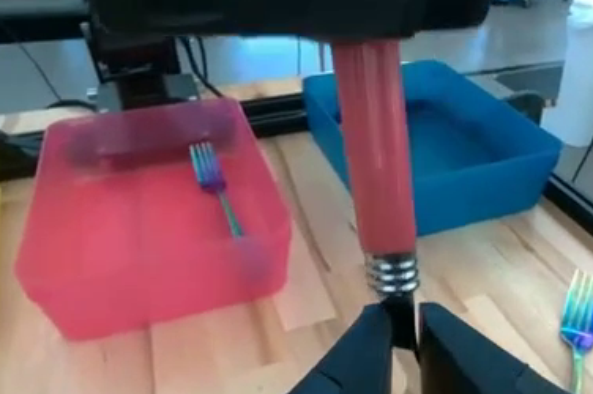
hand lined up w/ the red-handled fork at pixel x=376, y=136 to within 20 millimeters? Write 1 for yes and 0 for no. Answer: 0
